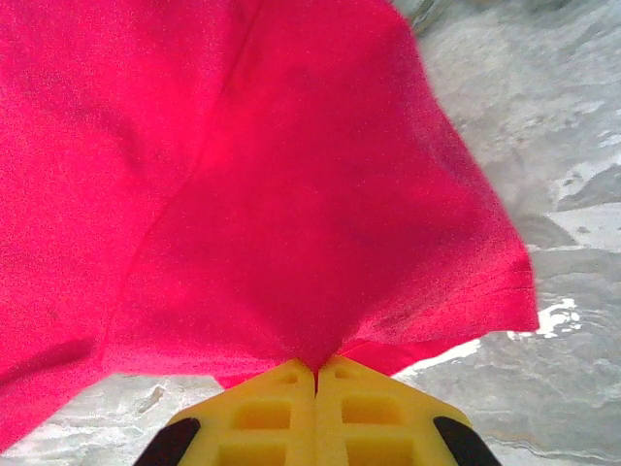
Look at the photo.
Depth to the spot at pixel (604, 80), please. I need it in mm. Reply in plain English.
The spot at pixel (604, 80) sits 138 millimetres from the camera.
how far is it the spot at pixel (604, 80) to the spot at pixel (19, 288)
I need it in mm. Reply in plain English.
The distance separating the spot at pixel (604, 80) and the spot at pixel (19, 288) is roughly 286 millimetres.
For this image, determine the depth of the spot at pixel (480, 259). I need it in mm. Reply in plain English.
The range from the camera to the spot at pixel (480, 259) is 151 millimetres.
Give me the range from the camera to the spot at pixel (417, 60). I need it in mm. Reply in plain English.
The spot at pixel (417, 60) appears at a camera distance of 150 millimetres.
Looking at this photo, what's the depth of the spot at pixel (537, 266) in mm? Reply in plain English.
From the lens, the spot at pixel (537, 266) is about 154 millimetres away.
The spot at pixel (19, 288) — depth in mm? Reply in plain English.
Looking through the camera, the spot at pixel (19, 288) is about 202 millimetres away.
